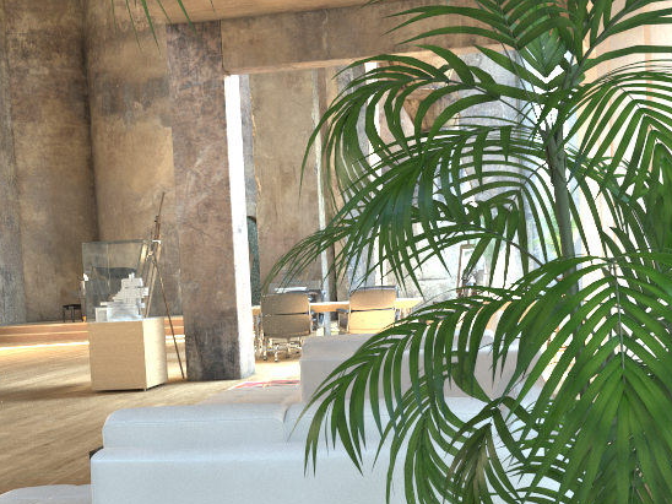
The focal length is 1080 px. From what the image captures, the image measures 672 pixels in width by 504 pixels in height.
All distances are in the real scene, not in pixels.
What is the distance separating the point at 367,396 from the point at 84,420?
352 centimetres

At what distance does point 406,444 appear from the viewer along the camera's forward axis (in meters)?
2.76

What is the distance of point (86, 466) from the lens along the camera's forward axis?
20.9ft

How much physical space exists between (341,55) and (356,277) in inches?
261

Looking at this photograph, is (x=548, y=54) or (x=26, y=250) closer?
(x=548, y=54)

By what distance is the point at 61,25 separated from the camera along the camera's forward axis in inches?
1073

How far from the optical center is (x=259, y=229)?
1870 cm

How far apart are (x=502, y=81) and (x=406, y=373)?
1234 centimetres

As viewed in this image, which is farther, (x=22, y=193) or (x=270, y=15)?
(x=22, y=193)

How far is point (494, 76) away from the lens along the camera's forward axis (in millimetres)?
17684

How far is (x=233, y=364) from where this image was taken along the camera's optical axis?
11624 millimetres

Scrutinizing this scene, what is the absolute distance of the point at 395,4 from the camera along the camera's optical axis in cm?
1144

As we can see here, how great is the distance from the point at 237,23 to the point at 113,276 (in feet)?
105

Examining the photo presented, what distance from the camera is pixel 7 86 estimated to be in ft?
86.4

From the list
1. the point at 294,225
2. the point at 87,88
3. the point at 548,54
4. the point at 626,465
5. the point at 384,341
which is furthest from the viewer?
the point at 87,88

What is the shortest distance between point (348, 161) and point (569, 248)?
1.39 ft

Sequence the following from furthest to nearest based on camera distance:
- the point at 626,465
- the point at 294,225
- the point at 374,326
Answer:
the point at 294,225, the point at 374,326, the point at 626,465

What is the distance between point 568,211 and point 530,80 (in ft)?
0.74

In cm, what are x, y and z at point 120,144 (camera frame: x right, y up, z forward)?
(-519, 258, 2611)

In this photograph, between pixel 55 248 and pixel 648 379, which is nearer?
pixel 648 379

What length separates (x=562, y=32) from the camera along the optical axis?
1.88m

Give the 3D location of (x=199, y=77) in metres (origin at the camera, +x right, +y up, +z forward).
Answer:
(-1.47, 1.85, 11.72)

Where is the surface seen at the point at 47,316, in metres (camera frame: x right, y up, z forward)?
(-7.19, -1.62, 26.51)
